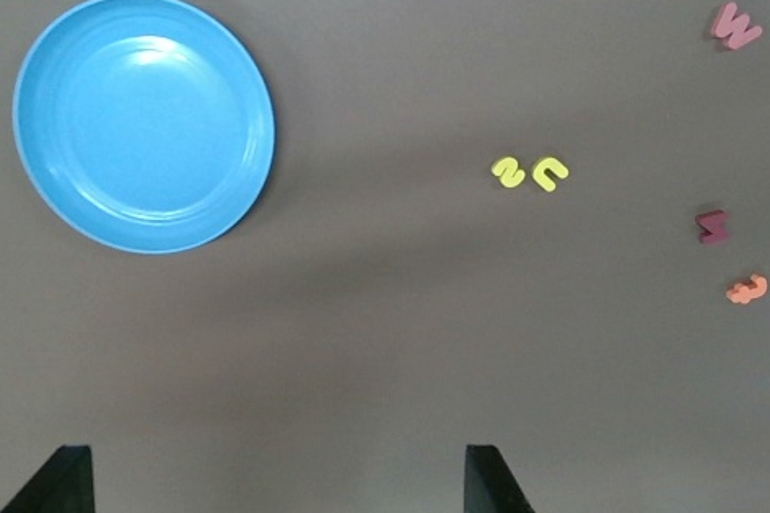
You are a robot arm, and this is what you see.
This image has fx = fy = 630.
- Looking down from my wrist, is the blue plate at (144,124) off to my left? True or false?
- true
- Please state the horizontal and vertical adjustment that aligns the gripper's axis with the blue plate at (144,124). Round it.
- Move the gripper 13 cm left and 11 cm up.
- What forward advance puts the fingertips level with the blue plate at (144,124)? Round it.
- 34 cm in the pointing direction.
